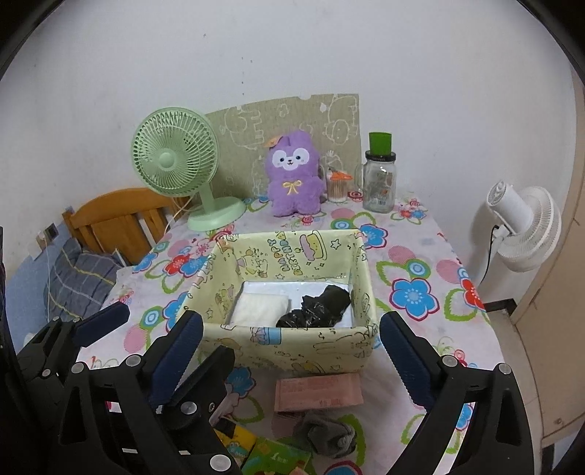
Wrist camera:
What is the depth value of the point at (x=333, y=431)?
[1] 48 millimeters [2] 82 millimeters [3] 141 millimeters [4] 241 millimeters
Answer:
[3] 141 millimeters
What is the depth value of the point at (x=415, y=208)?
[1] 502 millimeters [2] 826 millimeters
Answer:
[1] 502 millimeters
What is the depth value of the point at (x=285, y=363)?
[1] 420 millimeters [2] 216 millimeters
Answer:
[2] 216 millimeters
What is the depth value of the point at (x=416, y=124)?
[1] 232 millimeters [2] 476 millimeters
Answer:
[2] 476 millimeters
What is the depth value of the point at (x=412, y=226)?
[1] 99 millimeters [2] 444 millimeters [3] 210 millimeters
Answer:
[2] 444 millimeters
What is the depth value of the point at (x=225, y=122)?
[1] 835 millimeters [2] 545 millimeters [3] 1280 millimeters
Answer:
[2] 545 millimeters
